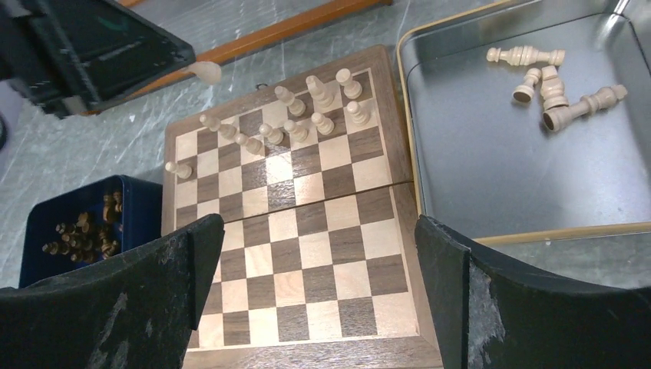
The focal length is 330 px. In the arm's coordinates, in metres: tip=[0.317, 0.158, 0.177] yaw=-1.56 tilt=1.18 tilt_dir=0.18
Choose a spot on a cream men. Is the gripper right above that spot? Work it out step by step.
Cream men: pixel (295, 127)
Going straight down, the gripper lands at: (392, 249)
Error right in the picture: about -0.084 m
Error up in the picture: about 0.115 m
Picture right, in the arm's axes = (cos(yaw), sin(yaw)) = (cos(-1.56), sin(-1.56)) = (0.011, -1.000)
Picture up, in the arm's axes = (-sin(yaw), cos(yaw)) = (1.000, 0.011)
Move = error right * picture right + error up * picture up = -0.084 * (0.011, -1.000) + 0.115 * (1.000, 0.011) = (0.114, 0.085) m
Goal = tip + move = (0.317, 0.158) + (0.114, 0.085) = (0.431, 0.243) m
Distance to move = sqrt(0.114^2 + 0.085^2) = 0.142 m
Lined up (within 0.02 m)? 0.142 >= 0.02, so no
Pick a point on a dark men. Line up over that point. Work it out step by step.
Dark men: pixel (80, 234)
Going straight down, the gripper lands at: (392, 249)
Error right in the picture: about -0.411 m
Error up in the picture: about 0.029 m
Picture right, in the arm's axes = (cos(yaw), sin(yaw)) = (cos(-1.56), sin(-1.56)) = (0.011, -1.000)
Picture up, in the arm's axes = (-sin(yaw), cos(yaw)) = (1.000, 0.011)
Move = error right * picture right + error up * picture up = -0.411 * (0.011, -1.000) + 0.029 * (1.000, 0.011) = (0.024, 0.411) m
Goal = tip + move = (0.317, 0.158) + (0.024, 0.411) = (0.341, 0.569) m
Distance to move = sqrt(0.024^2 + 0.411^2) = 0.412 m
Lined up before the move (within 0.02 m)? 0.412 >= 0.02, so no
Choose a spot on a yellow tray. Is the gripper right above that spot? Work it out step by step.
Yellow tray: pixel (491, 161)
Going straight down, the gripper lands at: (392, 249)
Error right in the picture: about 0.084 m
Error up in the picture: about 0.072 m
Picture right, in the arm's axes = (cos(yaw), sin(yaw)) = (cos(-1.56), sin(-1.56)) = (0.011, -1.000)
Picture up, in the arm's axes = (-sin(yaw), cos(yaw)) = (1.000, 0.011)
Move = error right * picture right + error up * picture up = 0.084 * (0.011, -1.000) + 0.072 * (1.000, 0.011) = (0.073, -0.083) m
Goal = tip + move = (0.317, 0.158) + (0.073, -0.083) = (0.390, 0.075) m
Distance to move = sqrt(0.073^2 + (-0.083)^2) = 0.111 m
Lined up (within 0.02 m)? 0.111 >= 0.02, so no
